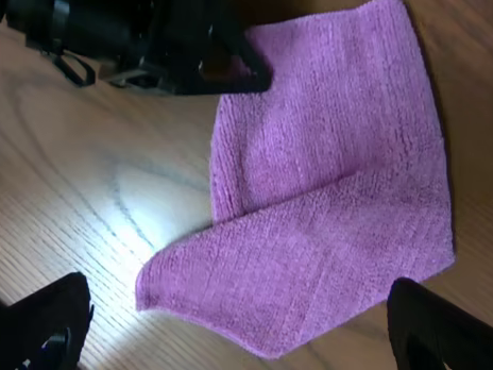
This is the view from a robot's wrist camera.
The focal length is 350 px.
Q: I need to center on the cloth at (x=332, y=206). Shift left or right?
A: I'm going with right.
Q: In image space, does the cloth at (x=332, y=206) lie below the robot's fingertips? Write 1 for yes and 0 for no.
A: 0.
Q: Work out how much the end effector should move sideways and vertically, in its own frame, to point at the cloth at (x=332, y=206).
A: It's 0.070 m right and 0.054 m down.
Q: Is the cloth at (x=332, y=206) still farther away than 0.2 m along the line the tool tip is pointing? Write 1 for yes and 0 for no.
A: 0
